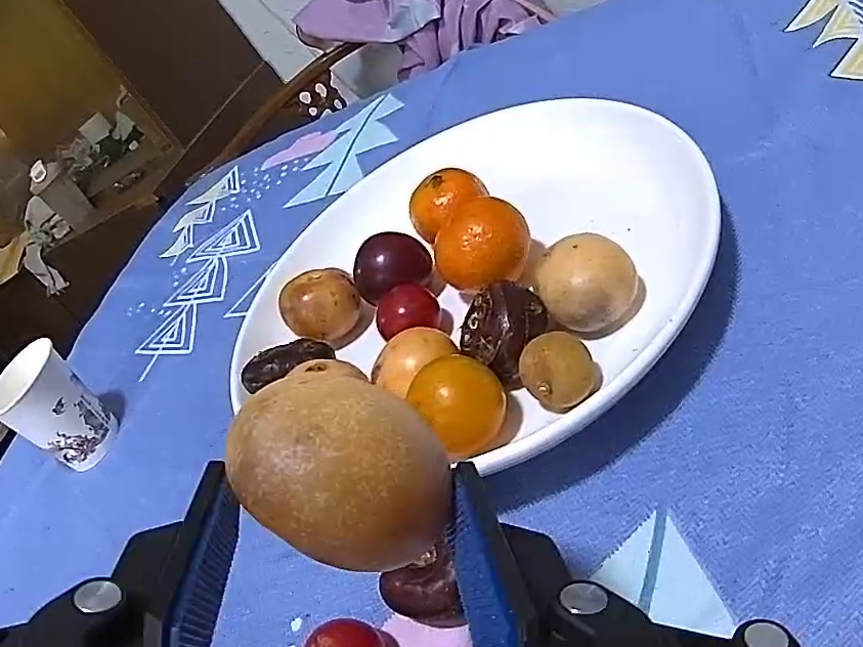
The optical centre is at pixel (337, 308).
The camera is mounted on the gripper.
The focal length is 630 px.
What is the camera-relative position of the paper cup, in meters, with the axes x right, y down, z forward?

(-0.206, 0.055, 0.394)

